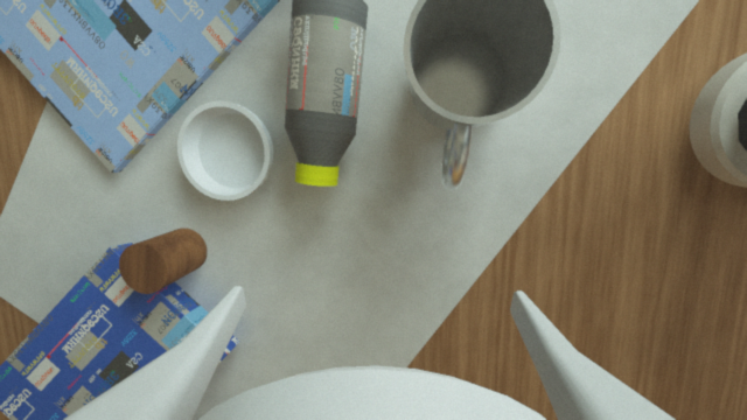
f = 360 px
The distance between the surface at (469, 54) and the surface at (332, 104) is 10.3cm.
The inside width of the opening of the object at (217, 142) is 6.6cm.
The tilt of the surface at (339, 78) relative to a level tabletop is 37 deg.
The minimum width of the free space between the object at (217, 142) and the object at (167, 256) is 4.1cm.
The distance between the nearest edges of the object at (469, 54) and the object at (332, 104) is 3.1cm.
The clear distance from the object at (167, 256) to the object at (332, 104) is 10.6cm.
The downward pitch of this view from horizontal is 77 deg.
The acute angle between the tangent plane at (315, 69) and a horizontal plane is 1 deg.
